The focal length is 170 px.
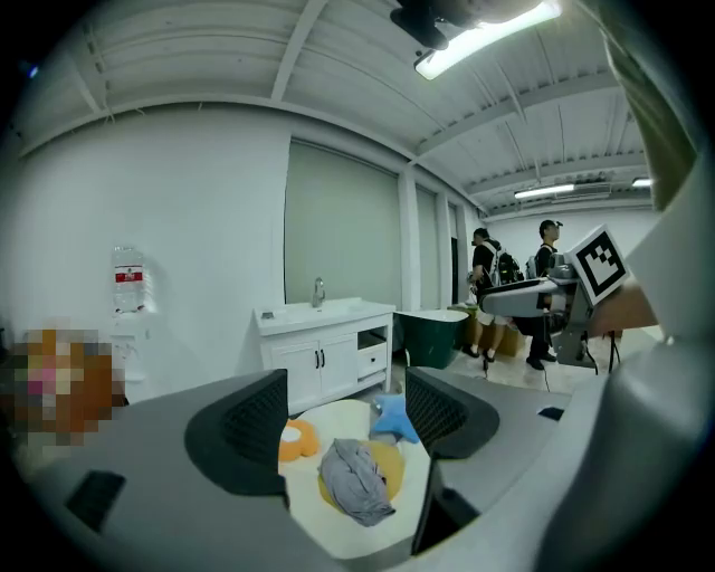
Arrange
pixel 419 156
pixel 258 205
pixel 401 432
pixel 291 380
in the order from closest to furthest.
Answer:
pixel 401 432 → pixel 291 380 → pixel 258 205 → pixel 419 156

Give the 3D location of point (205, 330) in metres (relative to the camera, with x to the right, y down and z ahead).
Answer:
(-1.109, 0.311, 0.986)

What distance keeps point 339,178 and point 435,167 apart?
166.3 centimetres

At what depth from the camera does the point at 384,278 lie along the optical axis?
2065 millimetres

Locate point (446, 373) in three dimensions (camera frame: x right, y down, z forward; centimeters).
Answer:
(4.6, 4.3, 7.4)

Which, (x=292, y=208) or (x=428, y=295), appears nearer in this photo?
(x=292, y=208)

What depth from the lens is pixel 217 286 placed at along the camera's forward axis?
40.74 inches

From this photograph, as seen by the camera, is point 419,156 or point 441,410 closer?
point 441,410

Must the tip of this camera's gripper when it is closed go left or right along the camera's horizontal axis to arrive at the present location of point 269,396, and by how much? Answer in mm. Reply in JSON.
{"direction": "left", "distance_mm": 49}

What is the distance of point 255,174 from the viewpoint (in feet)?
3.65

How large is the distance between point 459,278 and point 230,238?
3824 mm

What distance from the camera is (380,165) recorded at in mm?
1917

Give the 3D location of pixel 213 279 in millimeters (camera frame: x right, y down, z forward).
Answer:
(-1028, -62, 1020)

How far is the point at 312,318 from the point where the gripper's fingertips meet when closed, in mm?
884

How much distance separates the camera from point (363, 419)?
835 millimetres

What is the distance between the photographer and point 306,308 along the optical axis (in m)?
1.34

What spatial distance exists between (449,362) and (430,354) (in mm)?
375

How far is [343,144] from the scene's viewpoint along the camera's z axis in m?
1.51

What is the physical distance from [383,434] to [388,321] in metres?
0.78

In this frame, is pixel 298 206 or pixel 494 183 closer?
pixel 298 206

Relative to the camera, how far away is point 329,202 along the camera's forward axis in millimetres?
1605

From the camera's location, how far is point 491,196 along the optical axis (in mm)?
2776

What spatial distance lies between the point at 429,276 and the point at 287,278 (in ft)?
7.09

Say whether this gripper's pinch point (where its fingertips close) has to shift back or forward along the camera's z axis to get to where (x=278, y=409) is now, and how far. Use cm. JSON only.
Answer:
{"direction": "back", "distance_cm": 3.5}

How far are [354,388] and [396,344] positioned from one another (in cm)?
77.0

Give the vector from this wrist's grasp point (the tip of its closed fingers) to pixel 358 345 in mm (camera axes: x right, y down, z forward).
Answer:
(17, 377, 1109)

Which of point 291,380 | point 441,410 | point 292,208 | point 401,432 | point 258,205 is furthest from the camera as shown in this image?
point 292,208
